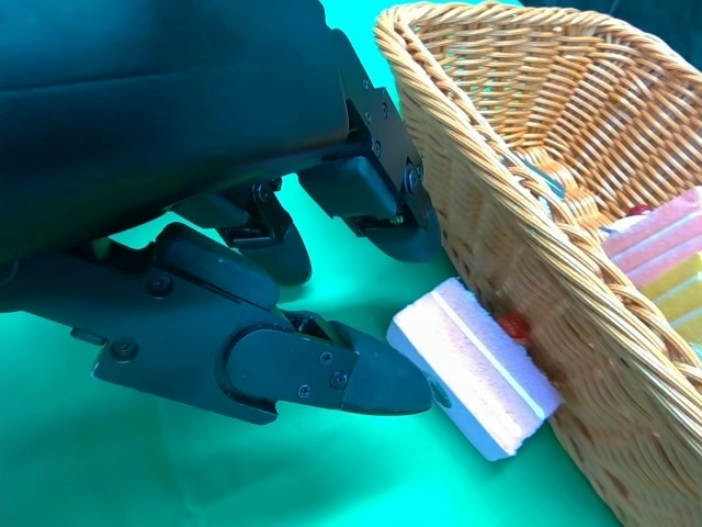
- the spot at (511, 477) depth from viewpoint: 17.4 centimeters.
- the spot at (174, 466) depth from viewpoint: 15.0 centimeters.
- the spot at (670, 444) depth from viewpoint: 12.2 centimeters.
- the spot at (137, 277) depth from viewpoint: 8.7 centimeters.
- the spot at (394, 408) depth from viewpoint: 12.3 centimeters.
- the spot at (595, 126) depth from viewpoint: 29.1 centimeters.
